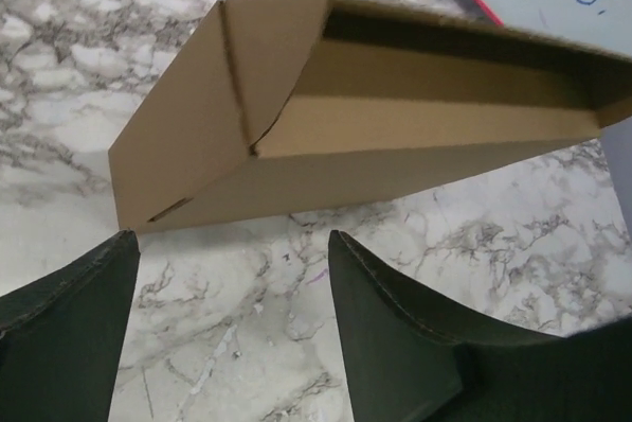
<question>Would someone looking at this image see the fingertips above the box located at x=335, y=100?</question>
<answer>no</answer>
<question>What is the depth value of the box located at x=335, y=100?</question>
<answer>17.5 centimetres</answer>
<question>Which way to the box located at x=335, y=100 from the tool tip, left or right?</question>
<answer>right</answer>
